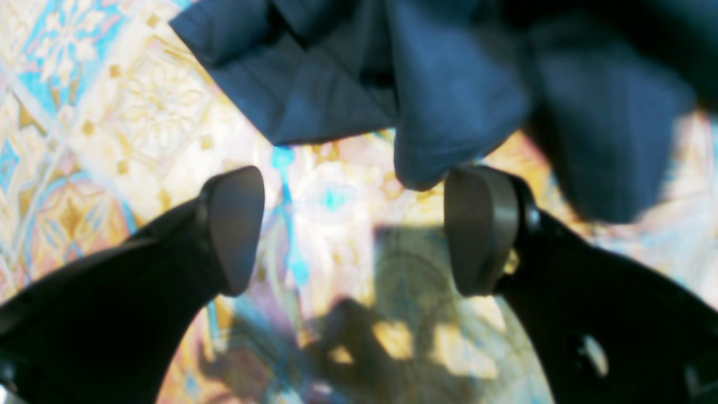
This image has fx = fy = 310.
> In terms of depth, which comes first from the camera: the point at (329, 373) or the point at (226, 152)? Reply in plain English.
the point at (329, 373)
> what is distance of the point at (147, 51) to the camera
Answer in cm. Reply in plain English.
I'd say 16.1cm.
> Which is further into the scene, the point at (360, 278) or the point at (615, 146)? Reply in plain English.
I'd go with the point at (360, 278).
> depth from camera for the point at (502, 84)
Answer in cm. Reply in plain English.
It's 11.0cm away.
